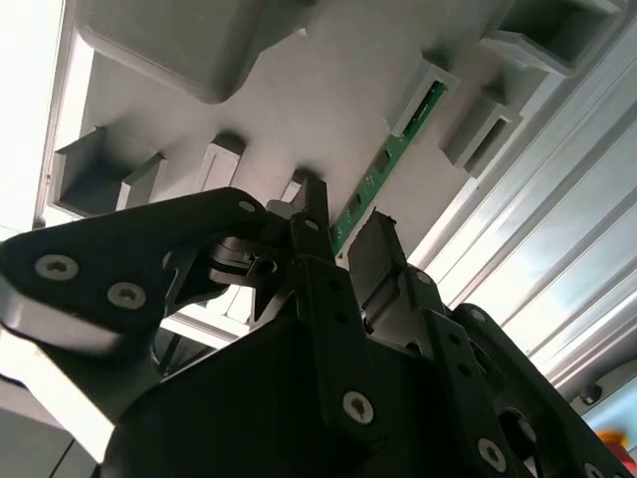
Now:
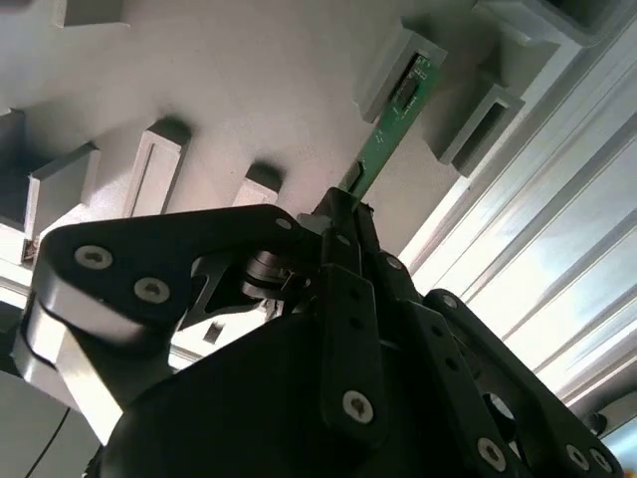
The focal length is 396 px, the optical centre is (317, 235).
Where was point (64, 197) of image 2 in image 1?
[140, 199]
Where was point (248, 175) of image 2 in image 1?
[293, 178]
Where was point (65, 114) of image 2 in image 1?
[140, 130]
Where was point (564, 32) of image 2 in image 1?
[551, 65]
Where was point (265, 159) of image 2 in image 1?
[306, 166]
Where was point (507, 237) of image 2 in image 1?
[511, 228]
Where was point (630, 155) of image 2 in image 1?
[614, 158]
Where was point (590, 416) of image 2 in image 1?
[586, 387]
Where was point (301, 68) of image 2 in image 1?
[338, 91]
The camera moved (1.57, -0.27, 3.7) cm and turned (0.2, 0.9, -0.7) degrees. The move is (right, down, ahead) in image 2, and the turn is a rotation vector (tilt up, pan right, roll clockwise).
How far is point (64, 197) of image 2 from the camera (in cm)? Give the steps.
Same point in image 1: (140, 199)
Lens distortion: small
Corrected for the turn = (140, 199) rotated by (-0.2, -0.9, 0.7) degrees = (133, 198)
Shift in x = 133 - 64 = 69 px
Pixels from centre = 133 - 317 = -184 px
Depth = (focal length · move right - pixels from centre · move ahead) / shift = (396 · 1.57 - (-184) · 3.7) / 69 = (621.72 - (-680.8)) / 69 = 1302.52 / 69 = 18.9 cm
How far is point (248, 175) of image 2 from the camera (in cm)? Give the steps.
Same point in image 1: (293, 178)
Lens distortion: small
Corrected for the turn = (293, 178) rotated by (-0.2, -0.9, 0.7) degrees = (287, 179)
Shift in x = 287 - 248 = 39 px
Pixels from centre = 287 - 317 = -30 px
Depth = (focal length · move right - pixels from centre · move ahead) / shift = (396 · 1.57 - (-30) · 3.7) / 39 = (621.72 - (-111)) / 39 = 732.72 / 39 = 18.8 cm
